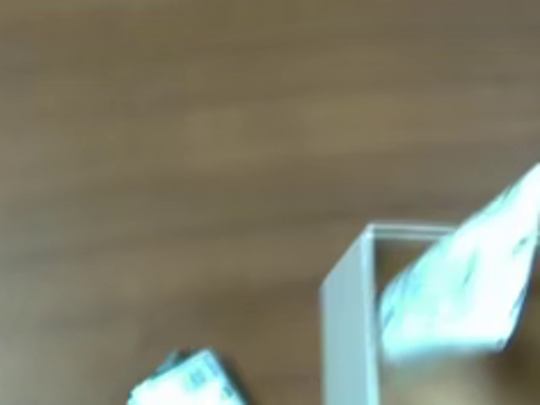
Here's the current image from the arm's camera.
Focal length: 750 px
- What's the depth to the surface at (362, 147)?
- Its depth is about 0.528 m.
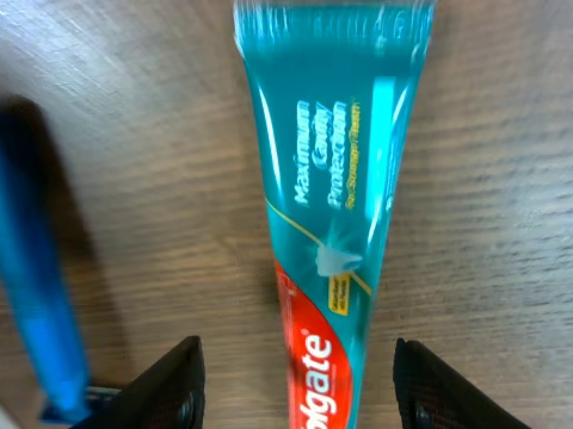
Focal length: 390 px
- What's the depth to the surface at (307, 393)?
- Its depth is about 0.101 m.
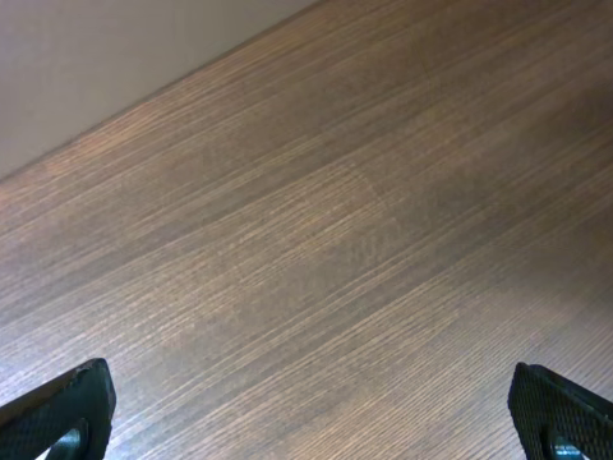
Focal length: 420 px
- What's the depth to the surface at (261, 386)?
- Its depth is about 0.296 m.
